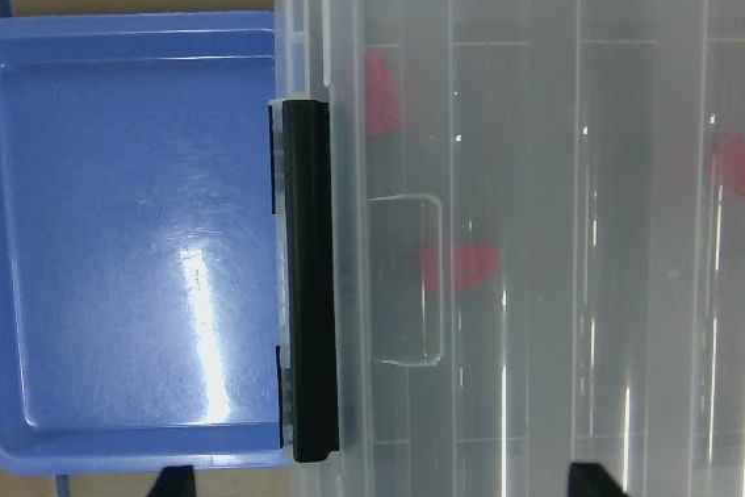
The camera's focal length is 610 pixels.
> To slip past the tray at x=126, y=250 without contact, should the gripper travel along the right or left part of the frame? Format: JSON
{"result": "right"}
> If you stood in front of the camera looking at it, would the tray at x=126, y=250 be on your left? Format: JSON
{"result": "no"}
